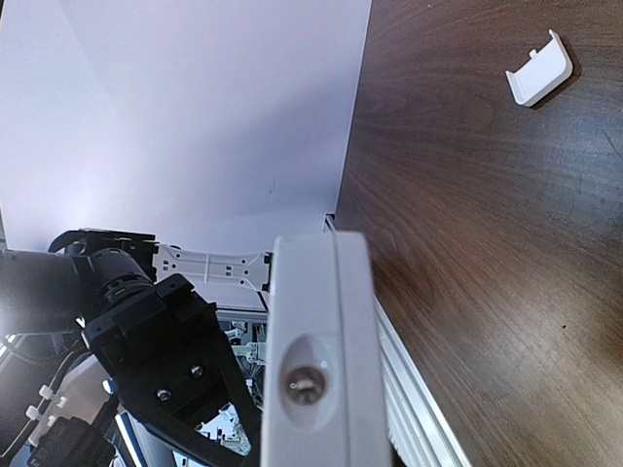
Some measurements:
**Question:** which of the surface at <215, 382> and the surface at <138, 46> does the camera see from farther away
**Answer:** The surface at <138, 46>.

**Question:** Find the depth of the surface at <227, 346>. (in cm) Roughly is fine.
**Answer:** Roughly 16 centimetres.

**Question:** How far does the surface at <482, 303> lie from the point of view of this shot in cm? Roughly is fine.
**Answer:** Roughly 25 centimetres.

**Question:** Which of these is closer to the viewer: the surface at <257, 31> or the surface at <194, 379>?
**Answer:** The surface at <194, 379>.

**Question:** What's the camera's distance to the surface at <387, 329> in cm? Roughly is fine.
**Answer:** Roughly 42 centimetres.

